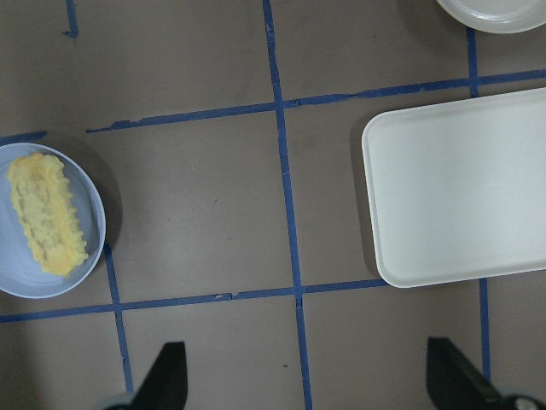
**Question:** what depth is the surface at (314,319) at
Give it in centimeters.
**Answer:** 52.6 cm

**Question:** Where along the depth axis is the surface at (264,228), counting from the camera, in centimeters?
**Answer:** 51.4 cm

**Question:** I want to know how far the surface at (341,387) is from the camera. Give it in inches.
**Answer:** 21.1 in

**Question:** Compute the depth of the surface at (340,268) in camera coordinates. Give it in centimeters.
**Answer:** 51.6 cm

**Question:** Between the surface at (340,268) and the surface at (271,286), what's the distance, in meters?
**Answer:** 0.094 m

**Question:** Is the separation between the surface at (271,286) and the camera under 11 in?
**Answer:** No

